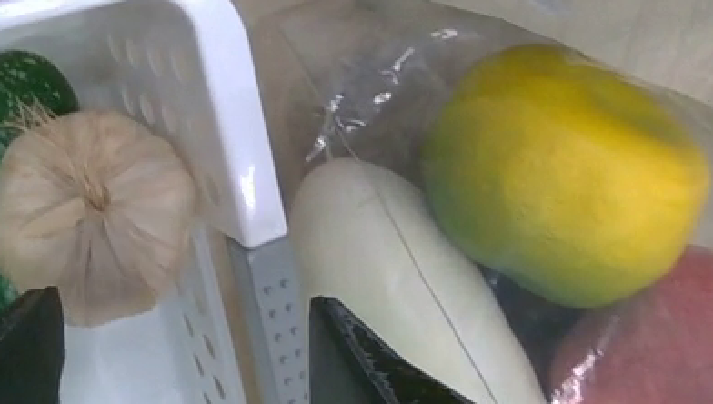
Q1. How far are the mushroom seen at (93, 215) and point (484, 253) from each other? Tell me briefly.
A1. Roughly 105mm in a straight line.

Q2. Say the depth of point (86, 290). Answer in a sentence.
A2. It's roughly 168mm from the lens.

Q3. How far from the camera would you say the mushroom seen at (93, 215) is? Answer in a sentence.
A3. I'd estimate 164mm.

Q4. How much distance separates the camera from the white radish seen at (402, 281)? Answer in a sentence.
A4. It's about 216mm away.

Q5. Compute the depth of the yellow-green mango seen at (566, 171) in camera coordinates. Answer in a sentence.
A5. I'd say 205mm.

